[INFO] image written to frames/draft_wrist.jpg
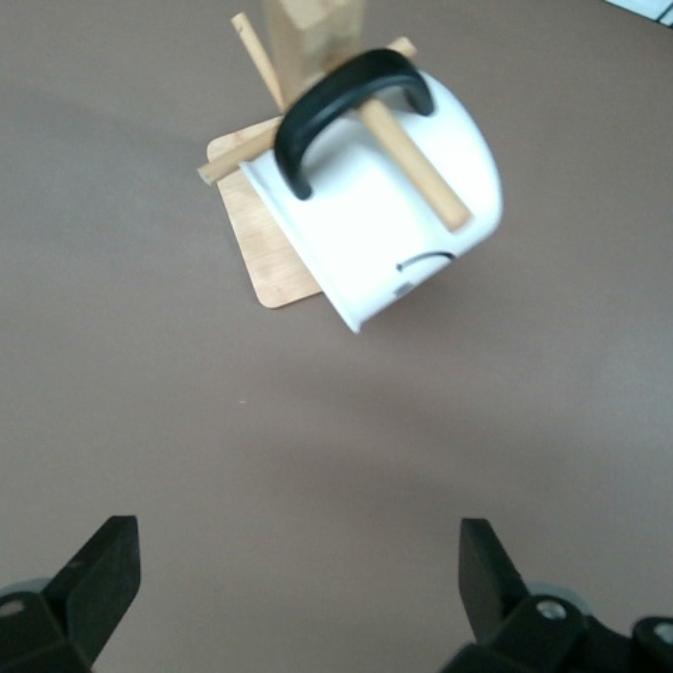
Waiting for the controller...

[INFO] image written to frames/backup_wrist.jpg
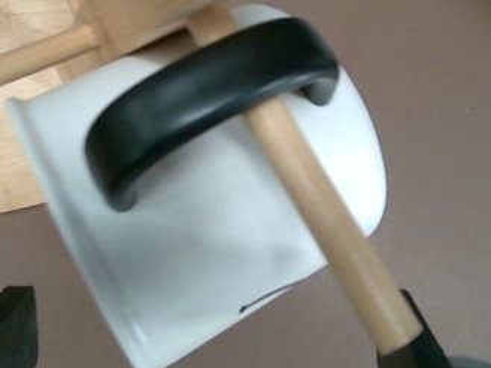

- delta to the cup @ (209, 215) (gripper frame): right 0.2 cm, up 3.5 cm, back 1.7 cm
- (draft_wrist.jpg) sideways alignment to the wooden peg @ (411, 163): right 3.7 cm
